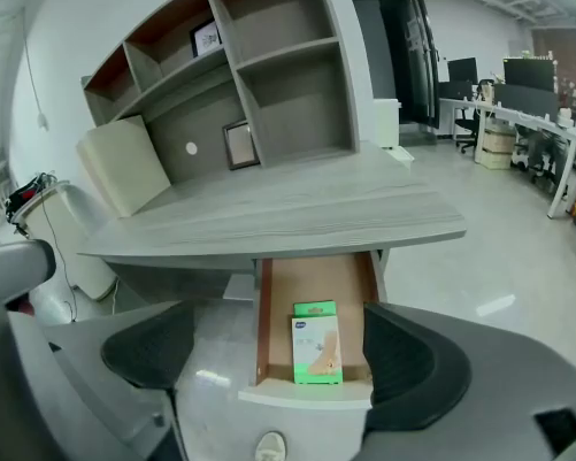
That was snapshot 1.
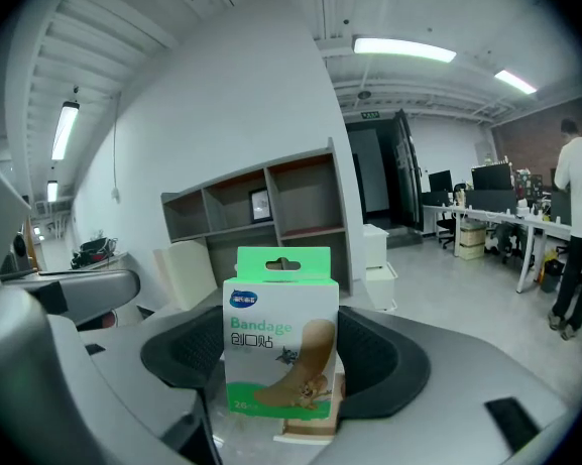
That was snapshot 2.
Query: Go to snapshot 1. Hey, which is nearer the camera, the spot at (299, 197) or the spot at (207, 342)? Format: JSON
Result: {"answer": "spot at (299, 197)"}
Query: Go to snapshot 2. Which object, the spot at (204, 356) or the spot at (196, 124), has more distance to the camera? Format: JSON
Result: {"answer": "spot at (196, 124)"}
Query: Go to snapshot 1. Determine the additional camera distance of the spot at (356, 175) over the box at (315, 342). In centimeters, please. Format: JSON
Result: {"answer_cm": 5.5}
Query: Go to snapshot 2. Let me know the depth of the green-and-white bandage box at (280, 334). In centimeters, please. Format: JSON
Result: {"answer_cm": 7.7}
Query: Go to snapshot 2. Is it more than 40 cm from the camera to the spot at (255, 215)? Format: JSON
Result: {"answer": true}
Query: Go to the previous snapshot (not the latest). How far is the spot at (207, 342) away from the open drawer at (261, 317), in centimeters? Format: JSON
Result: {"answer_cm": 75.7}
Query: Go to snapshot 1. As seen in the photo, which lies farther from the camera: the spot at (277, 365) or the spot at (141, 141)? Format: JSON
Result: {"answer": "spot at (141, 141)"}
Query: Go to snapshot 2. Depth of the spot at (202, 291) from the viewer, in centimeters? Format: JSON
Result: {"answer_cm": 66.5}
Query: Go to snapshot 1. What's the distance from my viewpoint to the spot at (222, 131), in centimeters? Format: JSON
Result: {"answer_cm": 48.9}
